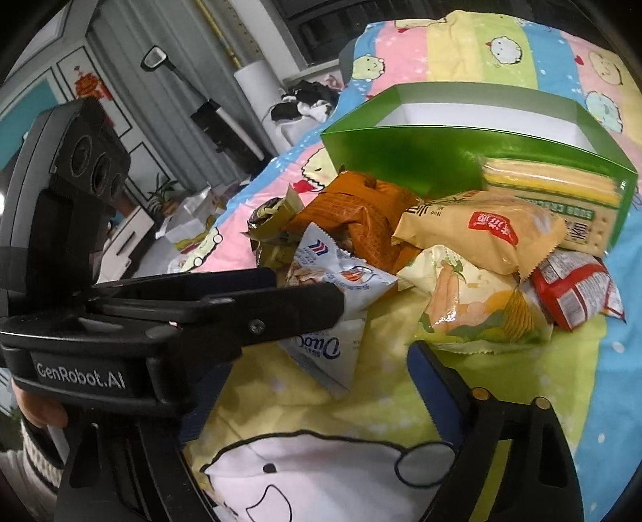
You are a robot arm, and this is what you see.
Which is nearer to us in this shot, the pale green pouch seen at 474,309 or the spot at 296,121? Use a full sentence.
Out of the pale green pouch seen at 474,309 and the spot at 296,121, closest to the camera is the pale green pouch seen at 474,309.
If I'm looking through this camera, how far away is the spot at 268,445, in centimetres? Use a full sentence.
The estimated depth of the spot at 268,445 from the camera is 11.4 cm.
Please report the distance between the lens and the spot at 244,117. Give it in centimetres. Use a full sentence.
The range from the camera to the spot at 244,117 is 115.9 cm.
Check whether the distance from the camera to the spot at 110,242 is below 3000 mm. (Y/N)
Y.
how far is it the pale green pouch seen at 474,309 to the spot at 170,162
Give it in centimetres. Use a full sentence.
A straight line from the pale green pouch seen at 474,309 to the spot at 170,162 would be 241.5 cm long.
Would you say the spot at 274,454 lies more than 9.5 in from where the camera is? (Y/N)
N.
